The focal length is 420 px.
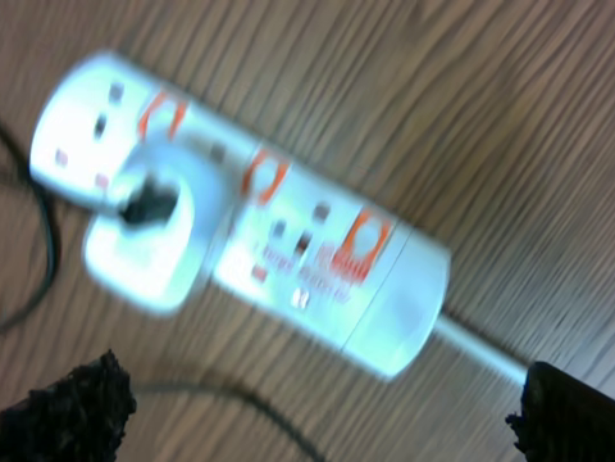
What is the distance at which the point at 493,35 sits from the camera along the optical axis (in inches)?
7.42

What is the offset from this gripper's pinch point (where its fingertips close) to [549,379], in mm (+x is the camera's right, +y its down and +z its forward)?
(45, -4, -12)

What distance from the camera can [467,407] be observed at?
0.215 metres

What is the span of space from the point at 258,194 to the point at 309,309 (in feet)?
0.190

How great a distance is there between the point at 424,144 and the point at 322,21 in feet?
0.254

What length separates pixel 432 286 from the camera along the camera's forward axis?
183 mm

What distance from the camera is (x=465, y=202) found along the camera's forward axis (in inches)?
7.91

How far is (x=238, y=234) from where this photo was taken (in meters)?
0.192

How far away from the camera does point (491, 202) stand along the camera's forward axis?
0.653 ft

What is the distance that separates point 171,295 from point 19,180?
0.432 ft

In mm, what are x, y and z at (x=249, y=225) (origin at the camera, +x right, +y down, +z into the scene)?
(-26, -3, 191)

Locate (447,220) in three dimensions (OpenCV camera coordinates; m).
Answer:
(0.070, -0.005, 0.203)

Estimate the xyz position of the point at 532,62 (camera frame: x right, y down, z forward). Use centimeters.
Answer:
(10.6, -7.9, 18.7)

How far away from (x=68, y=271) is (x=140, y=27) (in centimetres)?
13.7

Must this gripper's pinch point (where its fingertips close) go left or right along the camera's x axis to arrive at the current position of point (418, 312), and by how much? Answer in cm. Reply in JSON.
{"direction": "right", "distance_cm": 4.5}

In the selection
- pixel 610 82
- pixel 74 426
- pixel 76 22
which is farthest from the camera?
pixel 76 22

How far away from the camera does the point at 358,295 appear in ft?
0.616

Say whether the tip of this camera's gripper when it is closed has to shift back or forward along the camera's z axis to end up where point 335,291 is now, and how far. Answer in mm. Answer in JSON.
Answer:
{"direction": "forward", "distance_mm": 94}

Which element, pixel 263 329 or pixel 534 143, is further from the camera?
pixel 263 329

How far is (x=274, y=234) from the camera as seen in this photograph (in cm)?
19.0

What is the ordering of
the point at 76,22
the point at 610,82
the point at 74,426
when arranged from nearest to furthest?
the point at 74,426
the point at 610,82
the point at 76,22

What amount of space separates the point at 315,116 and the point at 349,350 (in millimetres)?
114

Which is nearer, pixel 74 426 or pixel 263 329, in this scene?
pixel 74 426

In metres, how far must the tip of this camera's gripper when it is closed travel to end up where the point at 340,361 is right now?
0.133

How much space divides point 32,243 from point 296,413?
0.574 feet

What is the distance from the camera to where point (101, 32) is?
21.7cm
